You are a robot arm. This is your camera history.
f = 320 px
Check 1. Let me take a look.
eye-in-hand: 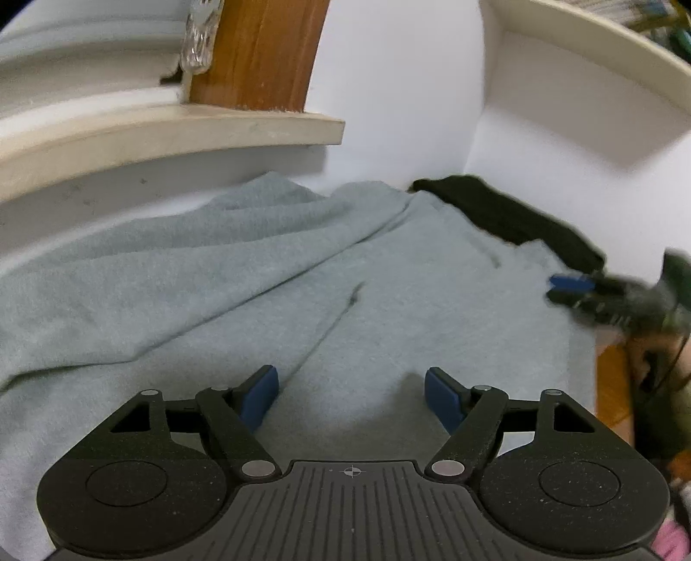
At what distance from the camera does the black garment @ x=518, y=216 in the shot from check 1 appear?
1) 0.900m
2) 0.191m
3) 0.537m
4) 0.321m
3)
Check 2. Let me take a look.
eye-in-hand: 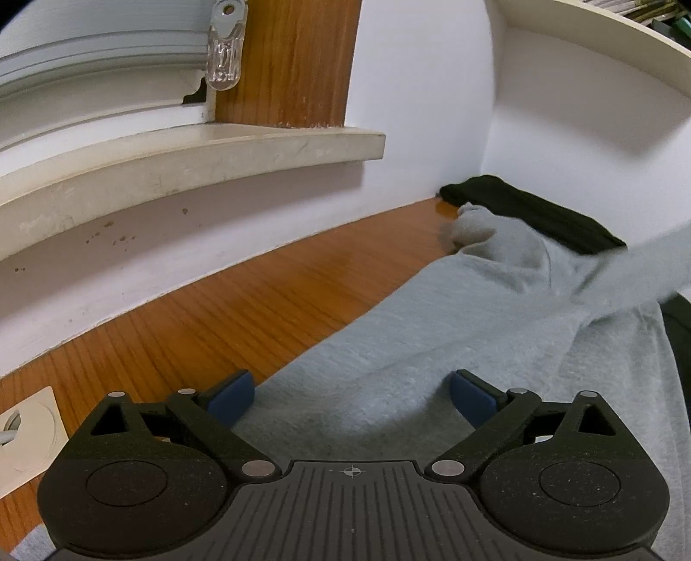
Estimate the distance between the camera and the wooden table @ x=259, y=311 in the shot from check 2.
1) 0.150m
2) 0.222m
2)
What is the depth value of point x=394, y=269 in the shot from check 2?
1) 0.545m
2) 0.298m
2)
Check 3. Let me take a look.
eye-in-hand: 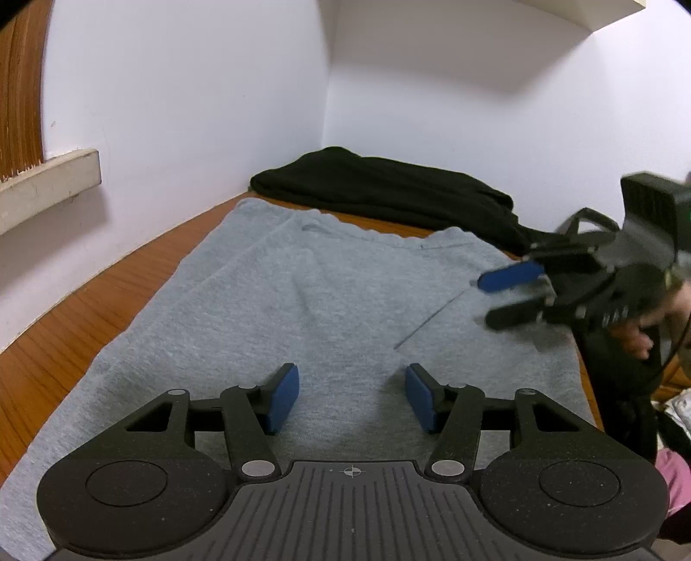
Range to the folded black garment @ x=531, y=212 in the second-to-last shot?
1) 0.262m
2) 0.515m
2)
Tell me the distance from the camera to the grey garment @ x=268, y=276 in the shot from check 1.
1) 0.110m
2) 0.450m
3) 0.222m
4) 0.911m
3)
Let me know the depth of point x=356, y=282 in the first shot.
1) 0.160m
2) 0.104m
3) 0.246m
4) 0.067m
3)
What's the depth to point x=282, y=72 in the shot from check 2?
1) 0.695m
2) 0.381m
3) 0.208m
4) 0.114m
3)
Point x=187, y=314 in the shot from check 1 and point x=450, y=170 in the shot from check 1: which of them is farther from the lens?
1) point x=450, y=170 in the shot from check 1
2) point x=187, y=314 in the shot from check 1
1)
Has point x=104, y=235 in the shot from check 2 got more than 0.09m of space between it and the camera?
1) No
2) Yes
2)
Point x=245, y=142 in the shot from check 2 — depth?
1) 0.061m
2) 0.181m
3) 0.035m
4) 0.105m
2)
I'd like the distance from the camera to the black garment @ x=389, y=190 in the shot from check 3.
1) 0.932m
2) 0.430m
2)
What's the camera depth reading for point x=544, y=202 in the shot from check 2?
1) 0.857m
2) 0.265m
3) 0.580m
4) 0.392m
3)
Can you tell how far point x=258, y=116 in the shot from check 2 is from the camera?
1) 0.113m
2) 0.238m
2)
